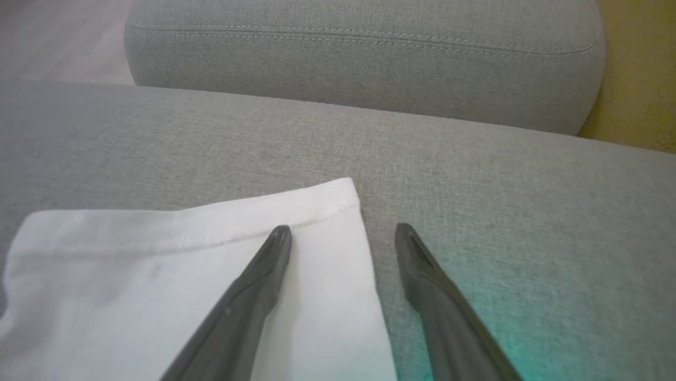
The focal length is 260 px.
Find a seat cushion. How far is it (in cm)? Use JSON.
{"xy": [491, 61], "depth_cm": 23.0}
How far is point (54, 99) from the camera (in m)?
0.181
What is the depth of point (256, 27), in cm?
25.6
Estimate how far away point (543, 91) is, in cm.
23.6
